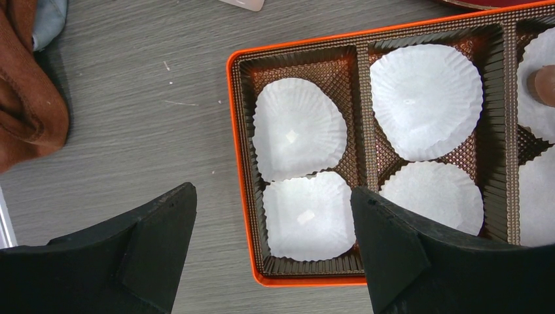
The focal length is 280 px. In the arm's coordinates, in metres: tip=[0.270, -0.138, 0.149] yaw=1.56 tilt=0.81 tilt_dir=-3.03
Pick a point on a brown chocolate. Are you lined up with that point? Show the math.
Brown chocolate: pixel (540, 83)
Where the gripper would land if lowered vertically: (291, 167)
Error right in the image ≈ 0.202 m
Error up in the image ≈ 0.072 m
Image right, in the arm's axes = (cos(yaw), sin(yaw)) = (cos(1.56), sin(1.56)) = (0.011, 1.000)
Image up, in the arm's axes = (-sin(yaw), cos(yaw)) = (-1.000, 0.011)
Move = error right × image right + error up × image up = 0.202 × (0.011, 1.000) + 0.072 × (-1.000, 0.011) = (-0.070, 0.203) m
Target = tip + move = (0.270, -0.138) + (-0.070, 0.203) = (0.200, 0.065) m
Length of the move = √((-0.070)² + 0.203²) = 0.215 m
Lined up (within 0.02 m)? 0.215 ≥ 0.02, so no
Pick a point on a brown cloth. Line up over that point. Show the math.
Brown cloth: pixel (33, 109)
Where the gripper would land if lowered vertically: (291, 167)
Error right in the image ≈ -0.263 m
Error up in the image ≈ 0.060 m
Image right, in the arm's axes = (cos(yaw), sin(yaw)) = (cos(1.56), sin(1.56)) = (0.011, 1.000)
Image up, in the arm's axes = (-sin(yaw), cos(yaw)) = (-1.000, 0.011)
Move = error right × image right + error up × image up = -0.263 × (0.011, 1.000) + 0.060 × (-1.000, 0.011) = (-0.063, -0.262) m
Target = tip + move = (0.270, -0.138) + (-0.063, -0.262) = (0.207, -0.400) m
Length of the move = √((-0.063)² + (-0.262)²) = 0.269 m
Lined up before the move (within 0.02 m)? 0.269 ≥ 0.02, so no
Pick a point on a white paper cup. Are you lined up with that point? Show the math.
White paper cup: pixel (307, 203)
Where the gripper would land if lowered vertically: (291, 167)
Error right in the image ≈ 0.015 m
Error up in the image ≈ -0.035 m
Image right, in the arm's axes = (cos(yaw), sin(yaw)) = (cos(1.56), sin(1.56)) = (0.011, 1.000)
Image up, in the arm's axes = (-sin(yaw), cos(yaw)) = (-1.000, 0.011)
Move = error right × image right + error up × image up = 0.015 × (0.011, 1.000) + (-0.035) × (-1.000, 0.011) = (0.035, 0.015) m
Target = tip + move = (0.270, -0.138) + (0.035, 0.015) = (0.305, -0.123) m
Length of the move = √(0.035² + 0.015²) = 0.038 m
Lined up (within 0.02 m)? 0.038 ≥ 0.02, so no
